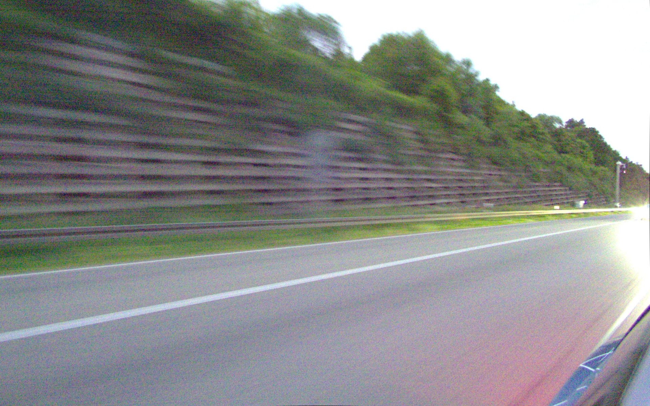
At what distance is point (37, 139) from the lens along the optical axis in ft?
35.7

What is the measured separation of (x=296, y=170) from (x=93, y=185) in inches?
341

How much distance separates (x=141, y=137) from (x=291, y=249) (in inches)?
290

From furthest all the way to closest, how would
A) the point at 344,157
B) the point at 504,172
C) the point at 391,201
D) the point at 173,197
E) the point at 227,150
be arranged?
the point at 504,172
the point at 391,201
the point at 344,157
the point at 227,150
the point at 173,197

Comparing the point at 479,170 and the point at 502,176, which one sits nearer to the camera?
the point at 479,170

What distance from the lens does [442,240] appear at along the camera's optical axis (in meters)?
12.3

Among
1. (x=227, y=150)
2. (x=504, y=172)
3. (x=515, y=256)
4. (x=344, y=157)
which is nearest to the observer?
(x=515, y=256)

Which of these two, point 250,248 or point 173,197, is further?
point 173,197

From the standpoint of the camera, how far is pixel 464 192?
28.1m

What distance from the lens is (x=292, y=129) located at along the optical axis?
1758cm

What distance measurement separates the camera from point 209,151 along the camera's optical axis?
14.3 meters

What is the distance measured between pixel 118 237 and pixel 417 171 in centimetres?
1996

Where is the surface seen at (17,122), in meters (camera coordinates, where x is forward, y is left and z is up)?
(10.36, 9.33, 2.26)

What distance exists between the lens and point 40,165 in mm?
10526

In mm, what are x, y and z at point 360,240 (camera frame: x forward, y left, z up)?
(12300, -1463, -1443)

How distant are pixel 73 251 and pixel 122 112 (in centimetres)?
642

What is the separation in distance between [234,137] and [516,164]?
3370 cm

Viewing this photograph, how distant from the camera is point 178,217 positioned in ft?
42.2

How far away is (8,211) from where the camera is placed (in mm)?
9737

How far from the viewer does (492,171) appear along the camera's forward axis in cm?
3302

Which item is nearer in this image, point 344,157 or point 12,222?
point 12,222

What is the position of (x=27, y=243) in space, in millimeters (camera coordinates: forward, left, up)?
(7210, 6278, -918)

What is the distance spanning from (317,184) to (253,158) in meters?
3.81
